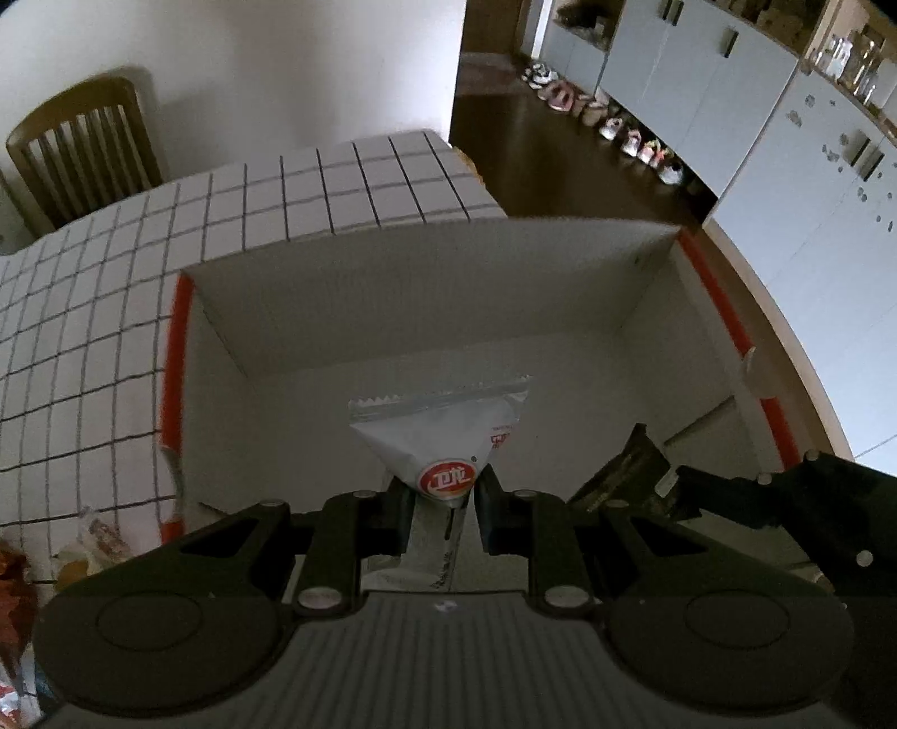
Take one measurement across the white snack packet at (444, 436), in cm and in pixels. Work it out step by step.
Real size ≈ 3.4 cm
Endpoints: (438, 392), (454, 507)
Size in pixels = √((454 − 438)² + (507 − 392)²) = 116 px
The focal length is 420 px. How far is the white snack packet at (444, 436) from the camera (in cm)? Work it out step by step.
Distance = focal length × real size ÷ size in pixels = 420 × 3.4 ÷ 116 = 12.3 cm
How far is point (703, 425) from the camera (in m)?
0.22
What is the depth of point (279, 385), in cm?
25.6
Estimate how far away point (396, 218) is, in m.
0.34
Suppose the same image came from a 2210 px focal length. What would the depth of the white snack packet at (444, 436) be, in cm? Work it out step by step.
Distance = focal length × real size ÷ size in pixels = 2210 × 3.4 ÷ 116 = 64.8 cm
